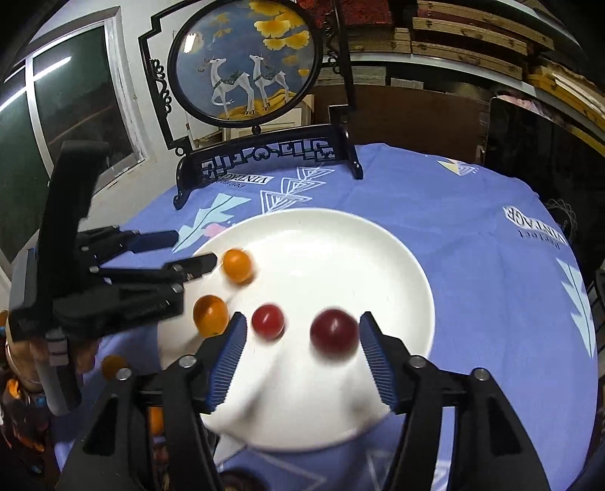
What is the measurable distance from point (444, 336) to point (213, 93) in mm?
525

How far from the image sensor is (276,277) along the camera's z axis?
25.0 cm

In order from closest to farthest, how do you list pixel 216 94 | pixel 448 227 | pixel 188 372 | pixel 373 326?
pixel 188 372 < pixel 373 326 < pixel 448 227 < pixel 216 94

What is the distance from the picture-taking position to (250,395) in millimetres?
160

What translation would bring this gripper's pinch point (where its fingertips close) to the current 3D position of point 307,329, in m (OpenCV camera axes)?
(0.002, 0.028, 0.072)

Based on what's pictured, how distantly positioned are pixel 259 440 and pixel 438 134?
1153mm

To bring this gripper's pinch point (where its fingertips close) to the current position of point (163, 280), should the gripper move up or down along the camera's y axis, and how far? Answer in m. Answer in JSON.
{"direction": "up", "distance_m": 0.022}

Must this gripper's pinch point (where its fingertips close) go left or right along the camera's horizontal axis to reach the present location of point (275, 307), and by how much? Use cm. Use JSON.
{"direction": "left", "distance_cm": 2.5}

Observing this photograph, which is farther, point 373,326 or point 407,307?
point 407,307

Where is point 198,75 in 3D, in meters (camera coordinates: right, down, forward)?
(-0.205, -0.354, 0.313)

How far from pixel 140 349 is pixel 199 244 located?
0.576ft

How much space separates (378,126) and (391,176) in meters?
0.742

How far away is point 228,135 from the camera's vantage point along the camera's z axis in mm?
1303

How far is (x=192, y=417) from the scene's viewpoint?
5.0 centimetres

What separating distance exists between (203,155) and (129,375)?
480mm

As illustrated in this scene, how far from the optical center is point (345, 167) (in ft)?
1.494

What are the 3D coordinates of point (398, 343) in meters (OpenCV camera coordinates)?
(0.040, 0.037, 0.088)

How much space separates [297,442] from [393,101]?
1.169m

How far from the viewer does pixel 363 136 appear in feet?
3.331

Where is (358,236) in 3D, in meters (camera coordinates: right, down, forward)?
(0.061, -0.023, 0.256)

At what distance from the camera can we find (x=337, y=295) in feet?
0.732

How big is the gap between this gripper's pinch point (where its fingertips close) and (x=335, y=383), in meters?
0.073

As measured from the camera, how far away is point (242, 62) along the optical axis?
307 millimetres

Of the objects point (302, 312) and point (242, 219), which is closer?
point (302, 312)

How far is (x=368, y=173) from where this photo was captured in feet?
1.386

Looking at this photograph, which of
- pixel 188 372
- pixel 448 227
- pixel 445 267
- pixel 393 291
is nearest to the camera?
pixel 188 372

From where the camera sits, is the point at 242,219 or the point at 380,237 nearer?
the point at 380,237
